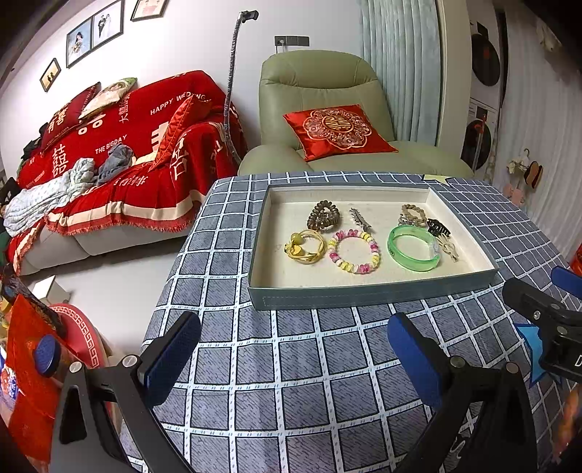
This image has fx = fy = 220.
What's the z-distance of the red sofa throw near (138, 124) from the camera, in millimetres?

About 1046 mm.

Based on this photo, what's the distance between point (238, 208) and the red sofa throw near (138, 124), in millimetres?

About 1381 mm.

Find the depth of point (120, 329). Answer in millimetres.

About 771 mm.

What depth would a depth sensor at the camera report for point (196, 417), in millimetres?

About 132 mm.

